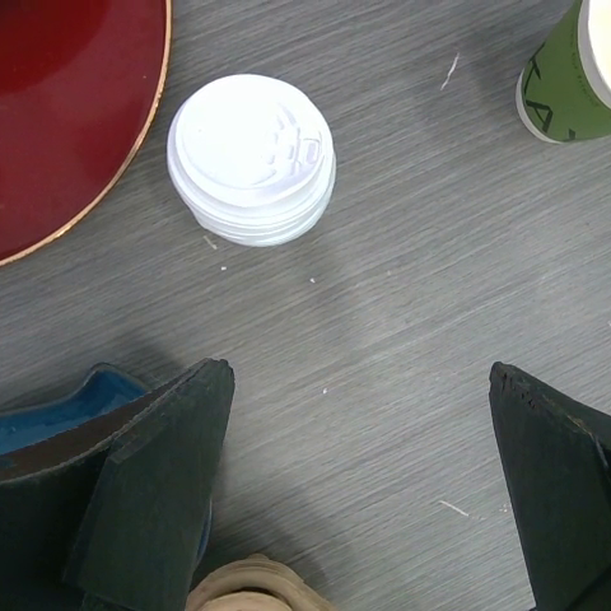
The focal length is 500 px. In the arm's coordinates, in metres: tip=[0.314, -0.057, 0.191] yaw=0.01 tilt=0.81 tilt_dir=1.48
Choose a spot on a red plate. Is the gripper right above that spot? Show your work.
Red plate: pixel (65, 75)
Spot straight below the gripper: (332, 317)
Gap right in the picture ≈ -0.156 m
Gap up in the picture ≈ 0.145 m
Picture right, in the arm's axes = (cos(yaw), sin(yaw)) = (cos(0.01), sin(0.01)) = (1.000, 0.010)
Picture up, in the arm's axes = (-sin(yaw), cos(yaw)) = (-0.010, 1.000)
Move = gap right * picture right + gap up * picture up = -0.156 * (1.000, 0.010) + 0.145 * (-0.010, 1.000) = (-0.157, 0.143) m
New position = tip + move = (0.314, -0.057) + (-0.157, 0.143) = (0.157, 0.086) m
Length of the move = sqrt((-0.157)^2 + 0.143^2) = 0.212 m
Lined up (within 0.02 m)? 0.212 >= 0.02, so no
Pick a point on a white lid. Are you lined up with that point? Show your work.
White lid: pixel (251, 136)
Spot straight below the gripper: (332, 317)
Gap right in the picture ≈ -0.045 m
Gap up in the picture ≈ 0.101 m
Picture right, in the arm's axes = (cos(yaw), sin(yaw)) = (cos(0.01), sin(0.01)) = (1.000, 0.010)
Picture up, in the arm's axes = (-sin(yaw), cos(yaw)) = (-0.010, 1.000)
Move = gap right * picture right + gap up * picture up = -0.045 * (1.000, 0.010) + 0.101 * (-0.010, 1.000) = (-0.046, 0.101) m
New position = tip + move = (0.314, -0.057) + (-0.046, 0.101) = (0.268, 0.044) m
Length of the move = sqrt((-0.046)^2 + 0.101^2) = 0.111 m
Lined up (within 0.02 m)? 0.111 >= 0.02, so no
